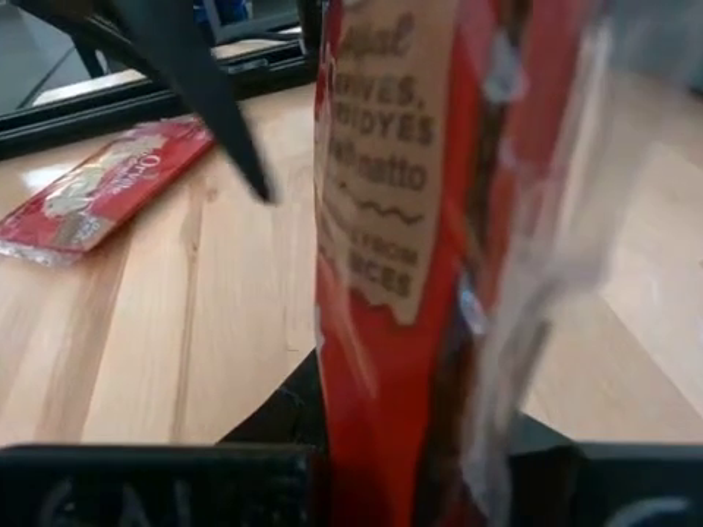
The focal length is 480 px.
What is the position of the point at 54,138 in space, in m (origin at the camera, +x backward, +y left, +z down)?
(-0.418, 0.276, -0.117)

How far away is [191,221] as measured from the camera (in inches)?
11.72

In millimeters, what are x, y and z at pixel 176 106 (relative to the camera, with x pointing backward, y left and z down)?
(-416, 159, -142)

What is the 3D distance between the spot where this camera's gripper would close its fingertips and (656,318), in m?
0.150

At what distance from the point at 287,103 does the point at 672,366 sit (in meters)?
0.333

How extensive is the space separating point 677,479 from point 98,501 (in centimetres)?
4.3

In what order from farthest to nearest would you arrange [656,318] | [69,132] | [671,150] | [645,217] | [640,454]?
[69,132], [671,150], [645,217], [656,318], [640,454]

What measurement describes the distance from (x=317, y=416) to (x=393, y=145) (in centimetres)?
3.8

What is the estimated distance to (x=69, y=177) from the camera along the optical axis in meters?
0.341

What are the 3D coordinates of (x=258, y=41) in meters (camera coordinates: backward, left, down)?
(-0.531, 0.107, -0.252)

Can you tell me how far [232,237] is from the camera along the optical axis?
11.00 inches

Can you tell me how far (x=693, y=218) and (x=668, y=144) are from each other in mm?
68

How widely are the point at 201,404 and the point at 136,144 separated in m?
0.253

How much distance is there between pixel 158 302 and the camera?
9.70 inches

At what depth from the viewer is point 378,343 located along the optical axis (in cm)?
6.2

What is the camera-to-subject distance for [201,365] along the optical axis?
0.212m

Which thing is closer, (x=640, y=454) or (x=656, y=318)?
(x=640, y=454)

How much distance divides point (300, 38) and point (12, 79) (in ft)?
11.721

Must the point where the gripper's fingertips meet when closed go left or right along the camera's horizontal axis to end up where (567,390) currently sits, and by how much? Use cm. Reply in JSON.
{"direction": "right", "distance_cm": 7.8}

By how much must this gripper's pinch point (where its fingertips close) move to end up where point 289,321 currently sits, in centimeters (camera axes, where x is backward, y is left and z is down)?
(-11.5, 3.1, 0.9)

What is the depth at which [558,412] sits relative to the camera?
0.576 feet

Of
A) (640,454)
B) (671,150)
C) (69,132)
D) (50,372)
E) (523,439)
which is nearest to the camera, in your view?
(640,454)

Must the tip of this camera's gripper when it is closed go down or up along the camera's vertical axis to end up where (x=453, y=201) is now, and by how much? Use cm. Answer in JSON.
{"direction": "up", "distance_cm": 2.6}

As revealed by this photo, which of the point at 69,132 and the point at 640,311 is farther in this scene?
the point at 69,132

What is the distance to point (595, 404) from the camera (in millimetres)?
176

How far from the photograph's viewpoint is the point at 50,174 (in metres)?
0.380

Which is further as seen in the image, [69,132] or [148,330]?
[69,132]
